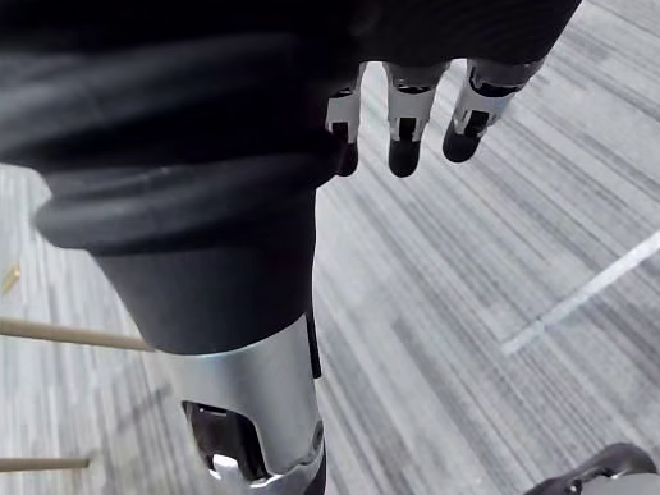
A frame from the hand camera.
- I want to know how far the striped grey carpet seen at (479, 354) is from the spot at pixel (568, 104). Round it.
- 16 inches
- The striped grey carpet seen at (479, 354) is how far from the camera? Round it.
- 21 inches
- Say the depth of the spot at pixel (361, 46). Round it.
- 3 inches
